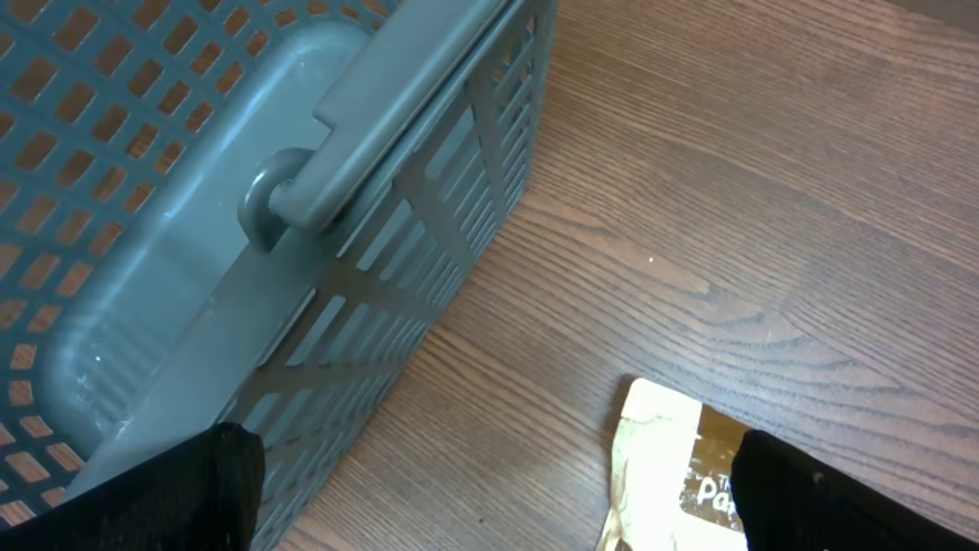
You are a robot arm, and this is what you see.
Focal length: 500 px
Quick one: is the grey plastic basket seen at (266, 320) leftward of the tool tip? yes
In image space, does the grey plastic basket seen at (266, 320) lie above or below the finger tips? above
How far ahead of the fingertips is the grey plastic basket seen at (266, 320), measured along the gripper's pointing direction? 0.4 inches
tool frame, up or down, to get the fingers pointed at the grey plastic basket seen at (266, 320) up
